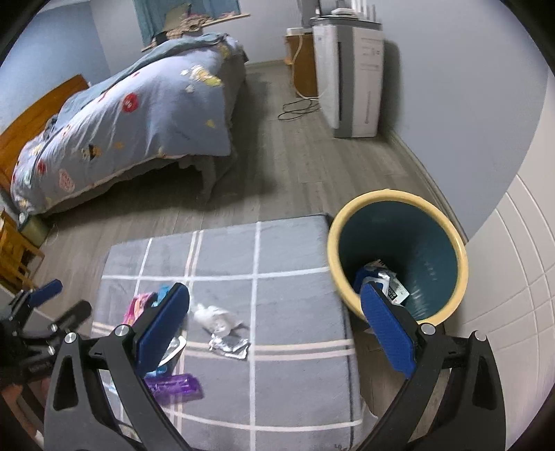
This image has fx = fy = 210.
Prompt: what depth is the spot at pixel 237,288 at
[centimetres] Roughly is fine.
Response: 33 centimetres.

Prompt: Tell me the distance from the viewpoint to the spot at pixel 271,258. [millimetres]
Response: 355 millimetres.

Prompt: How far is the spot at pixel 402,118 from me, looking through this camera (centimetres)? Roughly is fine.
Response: 71 centimetres.

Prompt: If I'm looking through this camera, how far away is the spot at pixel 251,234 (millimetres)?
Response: 390 millimetres.

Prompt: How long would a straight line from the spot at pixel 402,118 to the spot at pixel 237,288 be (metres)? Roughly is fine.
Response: 0.92 metres.

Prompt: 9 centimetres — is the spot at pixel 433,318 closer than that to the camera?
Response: No.

